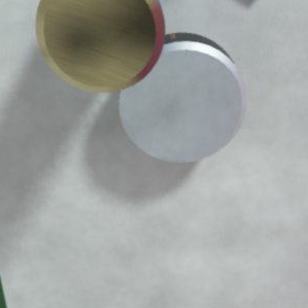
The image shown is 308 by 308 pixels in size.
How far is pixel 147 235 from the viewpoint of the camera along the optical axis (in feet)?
1.32

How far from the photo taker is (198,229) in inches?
15.77

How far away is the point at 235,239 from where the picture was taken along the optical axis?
407mm

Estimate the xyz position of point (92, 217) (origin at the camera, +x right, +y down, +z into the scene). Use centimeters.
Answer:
(-5.0, 5.2, 39.3)

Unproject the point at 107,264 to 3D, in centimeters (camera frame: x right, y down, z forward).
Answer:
(-4.0, 9.4, 41.4)

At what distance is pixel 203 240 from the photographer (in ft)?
1.33

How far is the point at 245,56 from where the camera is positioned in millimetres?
336

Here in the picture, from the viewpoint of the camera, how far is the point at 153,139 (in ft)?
1.06

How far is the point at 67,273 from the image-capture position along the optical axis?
0.42 meters

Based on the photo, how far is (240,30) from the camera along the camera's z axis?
0.33 m
